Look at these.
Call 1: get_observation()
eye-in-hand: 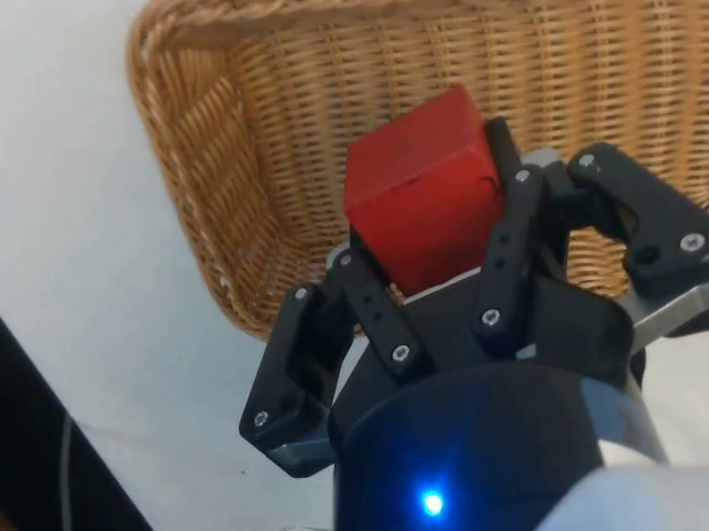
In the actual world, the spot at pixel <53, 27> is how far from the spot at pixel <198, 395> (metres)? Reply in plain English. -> The spot at pixel <53, 27> and the spot at pixel <198, 395> sit about 0.28 m from each other.
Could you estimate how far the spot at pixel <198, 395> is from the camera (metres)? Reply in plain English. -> The spot at pixel <198, 395> lies at roughly 0.52 m from the camera.
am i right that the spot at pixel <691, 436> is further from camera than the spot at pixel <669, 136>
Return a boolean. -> true
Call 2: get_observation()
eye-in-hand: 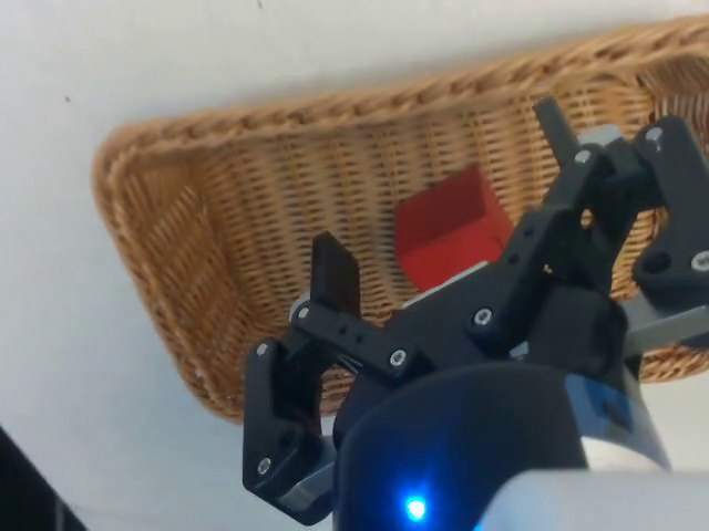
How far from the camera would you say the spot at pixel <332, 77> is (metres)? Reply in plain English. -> The distance from the camera to the spot at pixel <332, 77> is 0.34 m.
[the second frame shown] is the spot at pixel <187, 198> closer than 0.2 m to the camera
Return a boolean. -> false
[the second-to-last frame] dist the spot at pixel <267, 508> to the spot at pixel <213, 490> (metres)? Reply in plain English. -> The segment joining the spot at pixel <267, 508> and the spot at pixel <213, 490> has a length of 0.05 m.
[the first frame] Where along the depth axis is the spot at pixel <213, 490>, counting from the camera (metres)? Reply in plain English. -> The spot at pixel <213, 490> is at a depth of 0.60 m.
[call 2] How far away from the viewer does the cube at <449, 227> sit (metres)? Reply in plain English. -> Along the camera's viewing axis, the cube at <449, 227> is 0.31 m out.
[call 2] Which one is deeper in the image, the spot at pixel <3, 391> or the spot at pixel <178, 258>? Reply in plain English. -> Of the pair the spot at pixel <178, 258> and the spot at pixel <3, 391>, the one farther out is the spot at pixel <3, 391>.
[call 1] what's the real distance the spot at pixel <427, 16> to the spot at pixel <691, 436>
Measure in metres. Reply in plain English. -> From the spot at pixel <427, 16> to the spot at pixel <691, 436> it is 0.36 m.
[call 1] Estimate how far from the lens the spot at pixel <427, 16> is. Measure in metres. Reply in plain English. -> Looking through the camera, the spot at pixel <427, 16> is about 0.31 m away.
